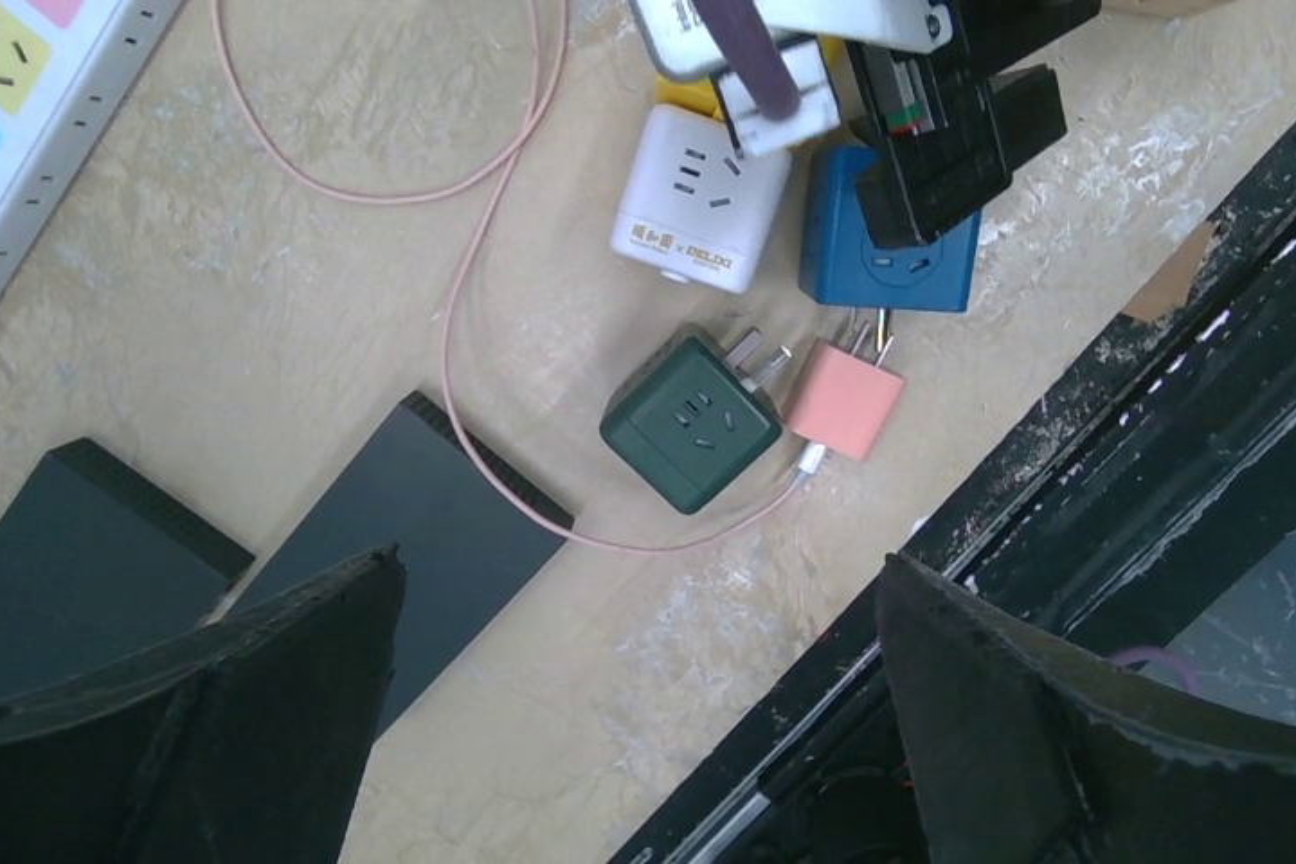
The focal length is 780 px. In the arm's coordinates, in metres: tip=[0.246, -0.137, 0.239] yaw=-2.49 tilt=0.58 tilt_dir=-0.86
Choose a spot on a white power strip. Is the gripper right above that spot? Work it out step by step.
White power strip: at (26, 67)
Spot straight below the gripper: (672, 388)
Gap right in the image: about -0.257 m
Gap up in the image: about 0.121 m
Image right, in the arm's axes = (cos(yaw), sin(yaw)) = (cos(-2.49), sin(-2.49)) = (-0.795, -0.606)
Image up, in the arm's axes = (-sin(yaw), cos(yaw)) = (0.606, -0.795)
Move = gap right * image right + gap up * image up = -0.257 * (-0.795, -0.606) + 0.121 * (0.606, -0.795) = (0.278, 0.060) m
Target = tip + move = (0.246, -0.137) + (0.278, 0.060) = (0.524, -0.077) m
Distance to move = sqrt(0.278^2 + 0.060^2) = 0.284 m
Lined up (within 0.02 m)? 0.284 >= 0.02, so no
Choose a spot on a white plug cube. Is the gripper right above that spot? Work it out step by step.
White plug cube: at (704, 193)
Spot straight below the gripper: (672, 388)
Gap right in the image: about 0.011 m
Gap up in the image: about 0.075 m
Image right, in the arm's axes = (cos(yaw), sin(yaw)) = (cos(-2.49), sin(-2.49)) = (-0.795, -0.606)
Image up, in the arm's axes = (-sin(yaw), cos(yaw)) = (0.606, -0.795)
Move = gap right * image right + gap up * image up = 0.011 * (-0.795, -0.606) + 0.075 * (0.606, -0.795) = (0.037, -0.066) m
Target = tip + move = (0.246, -0.137) + (0.037, -0.066) = (0.283, -0.203) m
Distance to move = sqrt(0.037^2 + (-0.066)^2) = 0.076 m
Lined up (within 0.02 m)? 0.076 >= 0.02, so no
